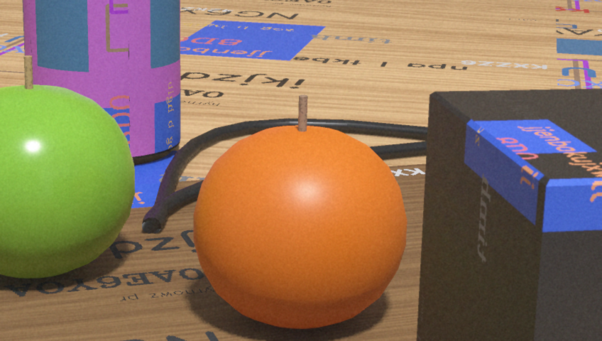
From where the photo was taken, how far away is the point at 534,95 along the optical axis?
0.239 metres

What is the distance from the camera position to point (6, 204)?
369mm

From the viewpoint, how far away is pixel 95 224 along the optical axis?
1.254 feet

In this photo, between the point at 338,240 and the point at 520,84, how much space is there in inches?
15.32

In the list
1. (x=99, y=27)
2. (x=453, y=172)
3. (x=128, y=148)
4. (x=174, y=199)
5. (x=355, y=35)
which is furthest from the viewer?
(x=355, y=35)

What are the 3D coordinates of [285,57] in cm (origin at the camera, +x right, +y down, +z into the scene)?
(-1.0, -6.9, 76.7)

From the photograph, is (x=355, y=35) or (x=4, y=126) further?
(x=355, y=35)

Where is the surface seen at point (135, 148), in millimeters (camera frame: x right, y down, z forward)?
(-69, -9, 523)

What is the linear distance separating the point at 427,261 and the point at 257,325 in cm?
13.2

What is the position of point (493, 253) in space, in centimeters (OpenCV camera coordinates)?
(3.2, 1.4, 20.7)

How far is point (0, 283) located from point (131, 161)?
0.184ft

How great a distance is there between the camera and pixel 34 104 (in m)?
0.380

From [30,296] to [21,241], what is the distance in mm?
21

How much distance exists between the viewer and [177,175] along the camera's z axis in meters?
0.501

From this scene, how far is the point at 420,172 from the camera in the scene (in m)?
0.529

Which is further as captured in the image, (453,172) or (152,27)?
(152,27)

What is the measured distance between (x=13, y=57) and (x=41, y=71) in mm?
237

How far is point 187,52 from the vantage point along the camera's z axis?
77.4 centimetres

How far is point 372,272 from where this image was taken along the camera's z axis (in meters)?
0.347

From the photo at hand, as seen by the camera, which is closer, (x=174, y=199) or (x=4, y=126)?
(x=4, y=126)

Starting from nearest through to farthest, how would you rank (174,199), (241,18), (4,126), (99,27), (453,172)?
(453,172)
(4,126)
(174,199)
(99,27)
(241,18)

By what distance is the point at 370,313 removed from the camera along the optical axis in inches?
14.93

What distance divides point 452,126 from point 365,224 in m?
0.117
